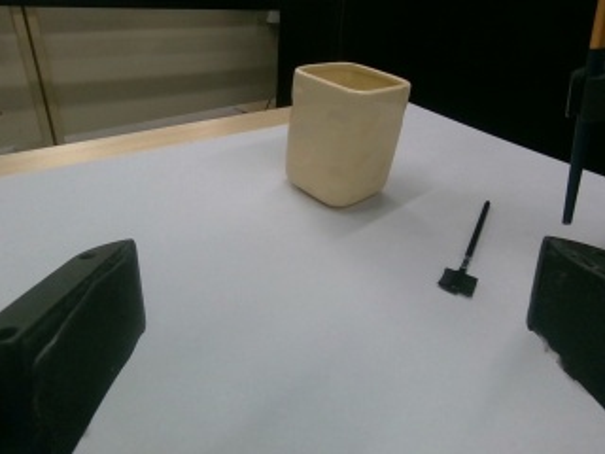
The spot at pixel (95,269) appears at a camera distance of 3in.
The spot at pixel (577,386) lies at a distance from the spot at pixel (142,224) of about 13in.
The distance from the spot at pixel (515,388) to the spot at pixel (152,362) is 8in.
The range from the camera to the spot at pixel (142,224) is 13in.
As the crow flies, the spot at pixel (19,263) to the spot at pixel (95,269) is 10in.
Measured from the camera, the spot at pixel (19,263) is 11in away.
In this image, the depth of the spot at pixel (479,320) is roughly 11in.
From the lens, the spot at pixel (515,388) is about 9in away.
